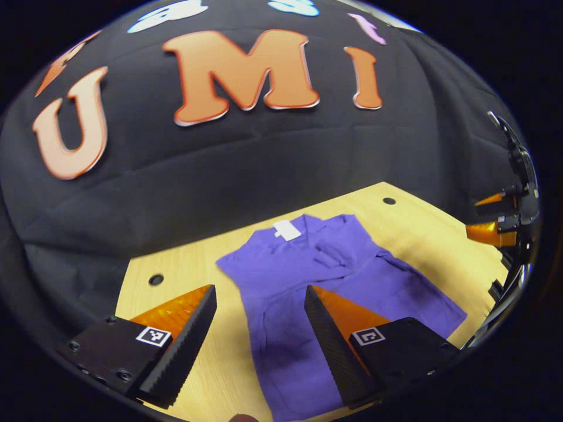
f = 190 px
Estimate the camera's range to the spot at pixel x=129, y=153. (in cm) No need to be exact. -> about 33 cm
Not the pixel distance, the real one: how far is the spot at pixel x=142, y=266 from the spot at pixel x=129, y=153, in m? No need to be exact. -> about 0.40 m
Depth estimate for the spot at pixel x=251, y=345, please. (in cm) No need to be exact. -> about 25 cm
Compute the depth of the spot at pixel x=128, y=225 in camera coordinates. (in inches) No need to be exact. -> about 17 in
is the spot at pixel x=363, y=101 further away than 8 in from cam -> yes
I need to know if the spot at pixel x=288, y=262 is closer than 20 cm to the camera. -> no
